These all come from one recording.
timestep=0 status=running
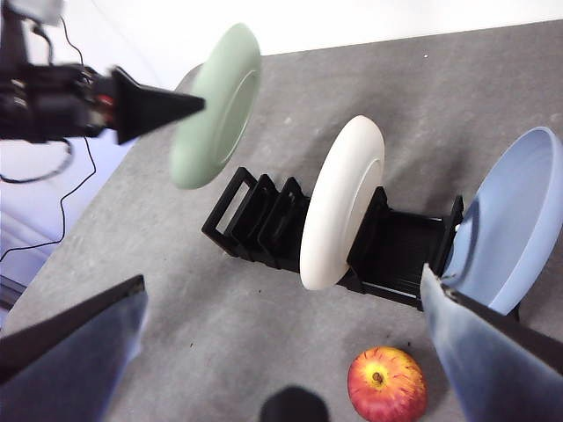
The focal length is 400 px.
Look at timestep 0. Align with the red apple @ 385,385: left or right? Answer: Right
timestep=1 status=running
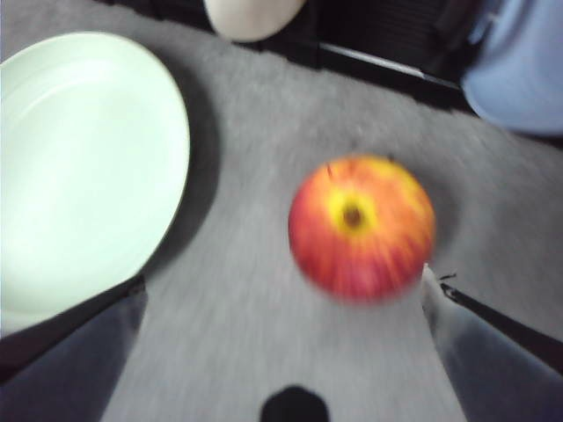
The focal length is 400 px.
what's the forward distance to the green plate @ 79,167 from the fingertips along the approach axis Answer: 16.3 cm
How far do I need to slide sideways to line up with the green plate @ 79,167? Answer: Left: 15.0 cm
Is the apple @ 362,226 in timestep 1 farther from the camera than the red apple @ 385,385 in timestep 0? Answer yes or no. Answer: Yes
